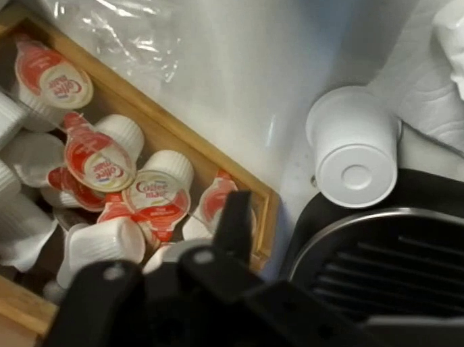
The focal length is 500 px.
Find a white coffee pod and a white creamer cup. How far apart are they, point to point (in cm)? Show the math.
White coffee pod: pixel (33, 153), depth ≈ 23.6 cm
White creamer cup: pixel (351, 127), depth ≈ 22.4 cm
Offset across the image ≈ 15.0 cm
Depth offset = 23.6 − 22.4 = 1.2 cm
Straight-line distance = √(offset across the image² + depth offset²) = √(15.0² + 1.2²) = 15.0 cm
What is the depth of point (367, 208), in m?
0.249
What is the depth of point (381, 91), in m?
0.245
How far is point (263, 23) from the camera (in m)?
0.236
